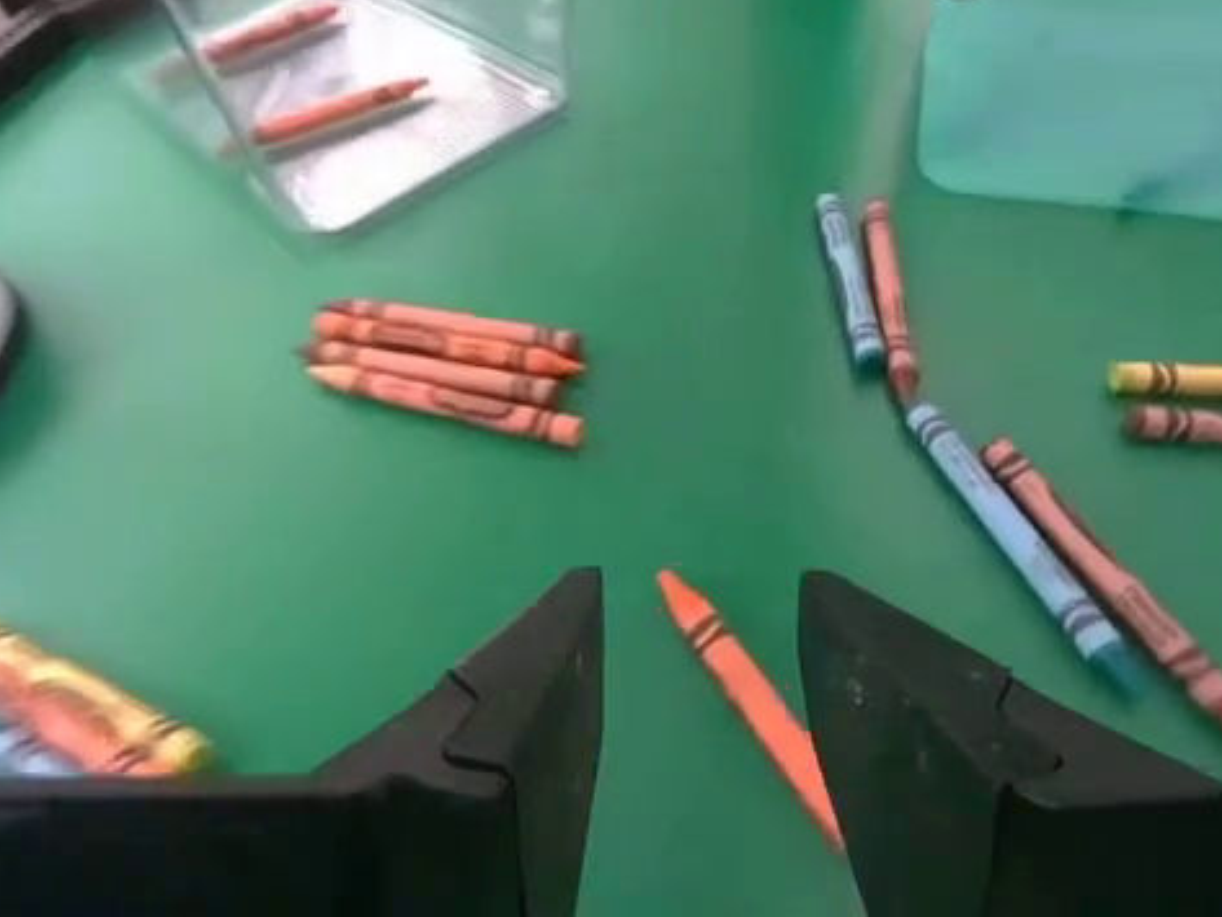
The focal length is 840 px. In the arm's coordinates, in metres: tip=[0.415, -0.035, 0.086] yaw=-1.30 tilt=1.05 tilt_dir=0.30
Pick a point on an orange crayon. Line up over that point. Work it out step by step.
Orange crayon: pixel (747, 690)
Where the gripper would land: (700, 820)
Error right in the picture ≈ 0.011 m
Error up in the picture ≈ 0.025 m
Picture right, in the arm's axes = (cos(yaw), sin(yaw)) = (cos(-1.30), sin(-1.30)) = (0.267, -0.964)
Picture up, in the arm's axes = (-sin(yaw), cos(yaw)) = (0.964, 0.267)
Move = error right × picture right + error up × picture up = 0.011 × (0.267, -0.964) + 0.025 × (0.964, 0.267) = (0.027, -0.004) m
Target = tip + move = (0.415, -0.035) + (0.027, -0.004) = (0.442, -0.039) m
Distance to move = √(0.027² + (-0.004)²) = 0.027 m
Lined up before moving (within 0.02 m)? 0.027 ≥ 0.02, so no
